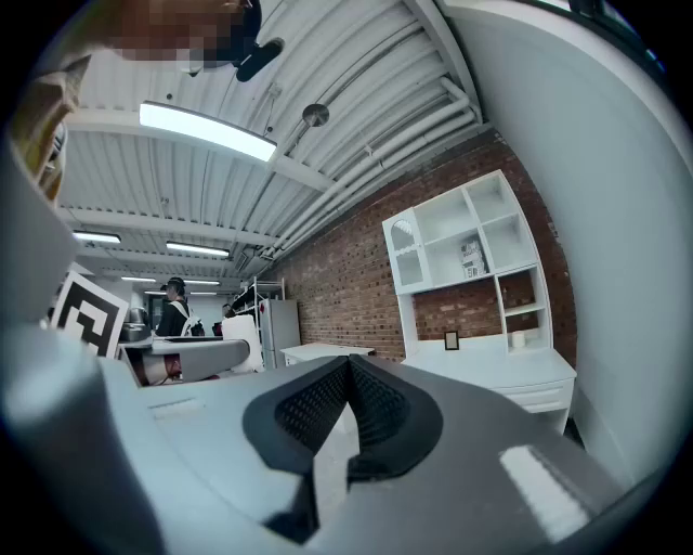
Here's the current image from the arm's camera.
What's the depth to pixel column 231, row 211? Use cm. 218.8
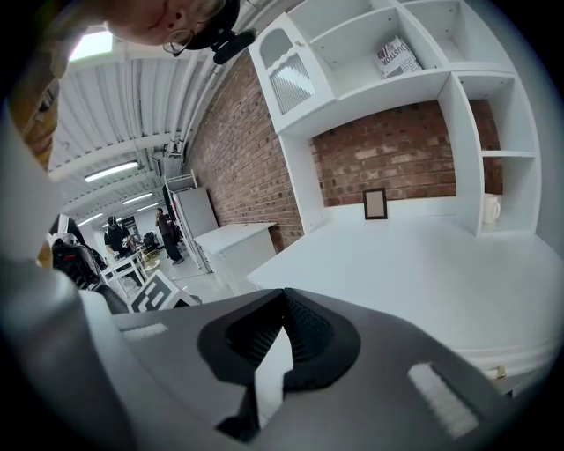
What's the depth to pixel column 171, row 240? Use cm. 295.7
